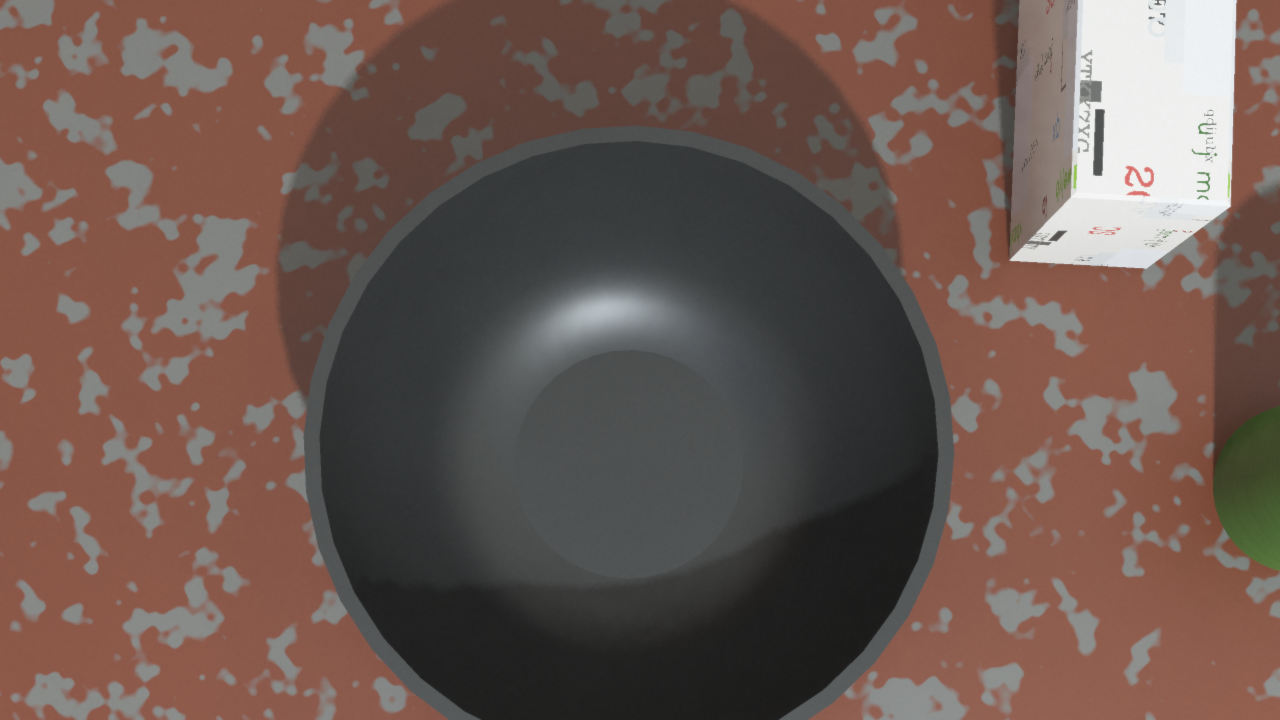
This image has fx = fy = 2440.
### Has the surface at (966, 576) got more than 240 mm of space between it and the camera?
yes

### the depth at the bowl @ (628, 438)? I need it in millimetres.
It's 508 mm away.

### How far does the camera sit from the surface at (379, 164)? I need it in millimetres.
Close to 519 mm.

### Distance of the surface at (525, 1) relative to the bowl @ (628, 438)? I need it in millimetres.
Straight line: 97 mm.

### does the surface at (1019, 492) sit further than 280 mm away from the lens
yes

### What's the camera's distance to the surface at (586, 218)? I need it in millimetres.
It's about 495 mm away.

### depth of the surface at (525, 1)
I need it in millimetres.
The depth is 523 mm.

